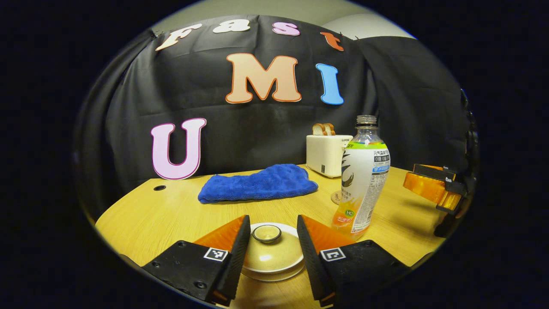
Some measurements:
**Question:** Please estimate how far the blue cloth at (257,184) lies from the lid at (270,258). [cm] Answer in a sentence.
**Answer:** The straight-line distance between the blue cloth at (257,184) and the lid at (270,258) is 30.6 centimetres.

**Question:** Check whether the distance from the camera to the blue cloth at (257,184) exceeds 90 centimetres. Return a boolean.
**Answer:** false

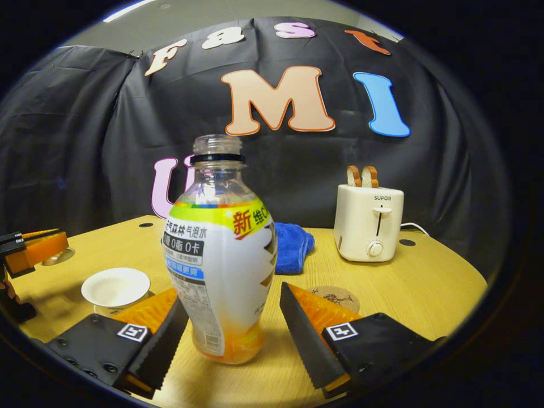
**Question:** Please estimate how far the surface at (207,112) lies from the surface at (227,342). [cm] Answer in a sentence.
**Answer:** The straight-line distance between the surface at (207,112) and the surface at (227,342) is 77.2 centimetres.

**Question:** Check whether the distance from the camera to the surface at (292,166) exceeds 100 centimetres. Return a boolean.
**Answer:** false

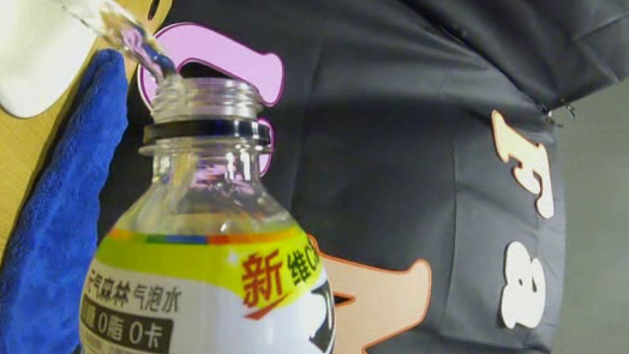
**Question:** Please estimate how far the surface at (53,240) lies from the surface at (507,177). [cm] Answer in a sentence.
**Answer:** The straight-line distance between the surface at (53,240) and the surface at (507,177) is 107.2 centimetres.

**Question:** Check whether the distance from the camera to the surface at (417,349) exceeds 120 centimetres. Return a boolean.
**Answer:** false

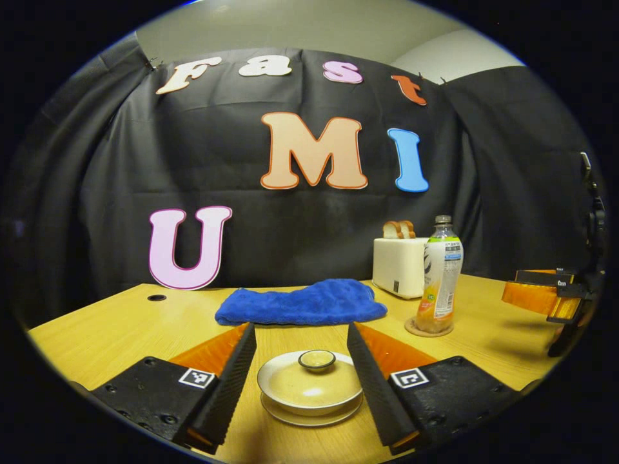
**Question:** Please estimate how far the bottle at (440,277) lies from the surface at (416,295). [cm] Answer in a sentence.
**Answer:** The straight-line distance between the bottle at (440,277) and the surface at (416,295) is 22.5 centimetres.

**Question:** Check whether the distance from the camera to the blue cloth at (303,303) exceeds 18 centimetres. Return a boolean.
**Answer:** true

